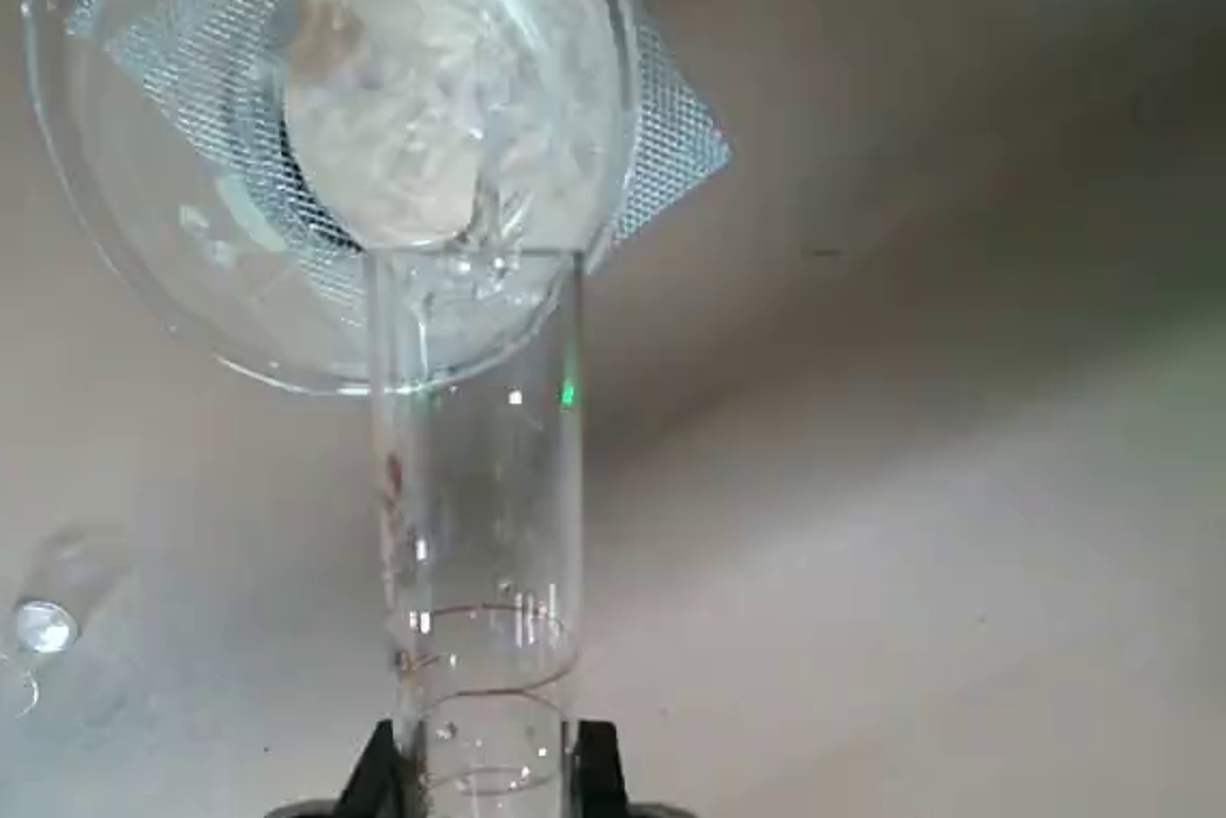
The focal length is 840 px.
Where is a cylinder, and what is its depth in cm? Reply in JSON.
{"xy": [475, 329], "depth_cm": 11.7}
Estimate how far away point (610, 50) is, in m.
0.23
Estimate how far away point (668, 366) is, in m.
0.40
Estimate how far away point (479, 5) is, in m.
0.22
